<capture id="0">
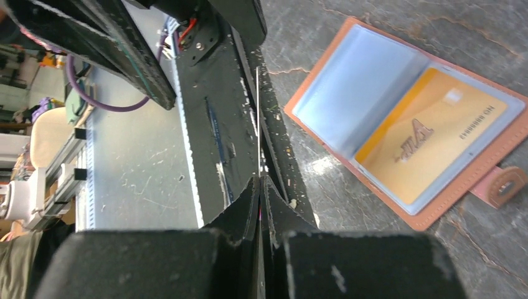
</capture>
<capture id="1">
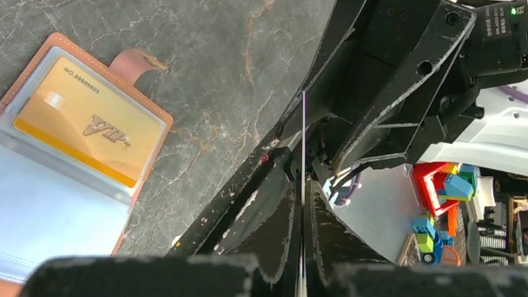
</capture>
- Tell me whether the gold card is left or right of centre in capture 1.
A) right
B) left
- B)
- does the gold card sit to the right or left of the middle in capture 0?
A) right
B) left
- A)
